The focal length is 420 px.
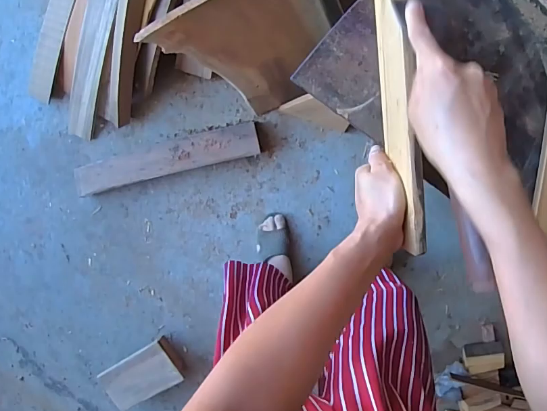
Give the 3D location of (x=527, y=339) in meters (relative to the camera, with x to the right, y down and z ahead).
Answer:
(0.180, 0.096, 0.248)

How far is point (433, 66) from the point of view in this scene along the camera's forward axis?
11.28 inches

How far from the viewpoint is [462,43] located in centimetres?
40.7

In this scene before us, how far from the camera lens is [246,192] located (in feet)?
3.83

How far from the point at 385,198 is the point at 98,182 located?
0.95 m

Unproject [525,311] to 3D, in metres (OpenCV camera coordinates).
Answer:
(0.175, 0.074, 0.248)

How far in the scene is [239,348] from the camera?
287mm

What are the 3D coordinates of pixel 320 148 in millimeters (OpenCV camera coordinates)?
(127, -158, 1147)

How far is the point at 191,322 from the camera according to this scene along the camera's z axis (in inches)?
48.25

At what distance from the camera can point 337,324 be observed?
0.33m

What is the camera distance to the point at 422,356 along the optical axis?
58.5 centimetres

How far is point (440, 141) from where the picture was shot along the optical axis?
28.3 cm

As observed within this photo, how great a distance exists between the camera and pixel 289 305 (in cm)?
31.8
